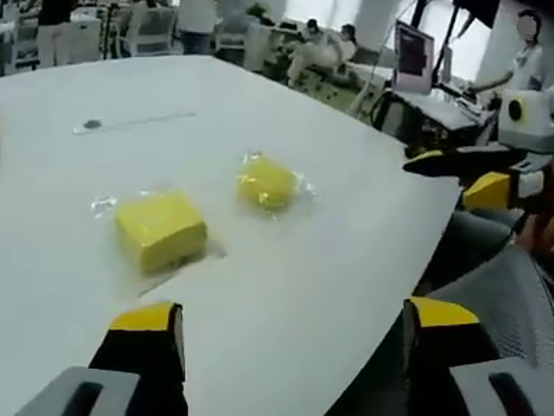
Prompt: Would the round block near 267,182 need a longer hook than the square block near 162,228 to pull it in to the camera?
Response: yes

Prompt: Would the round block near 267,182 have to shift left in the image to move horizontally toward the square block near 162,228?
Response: yes

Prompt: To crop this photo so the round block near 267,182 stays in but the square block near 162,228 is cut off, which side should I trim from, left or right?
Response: left

